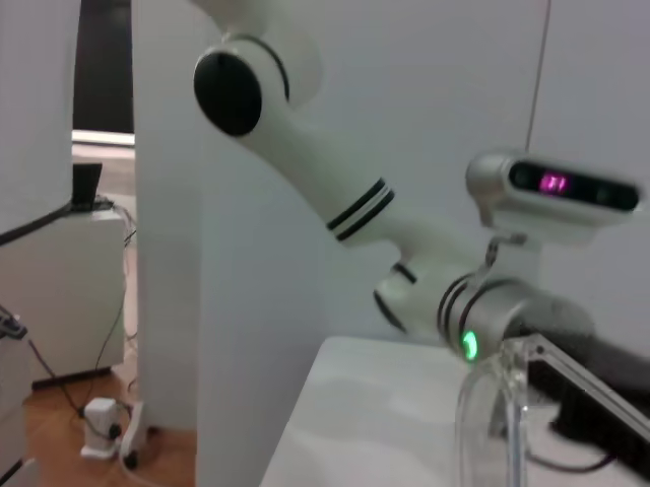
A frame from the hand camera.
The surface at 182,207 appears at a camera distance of 1.35 m.
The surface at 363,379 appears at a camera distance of 0.67 m.
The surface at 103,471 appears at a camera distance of 1.47 m.
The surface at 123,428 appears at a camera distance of 1.53 m.
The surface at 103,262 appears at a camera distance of 1.80 m.
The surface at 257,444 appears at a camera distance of 0.82 m.
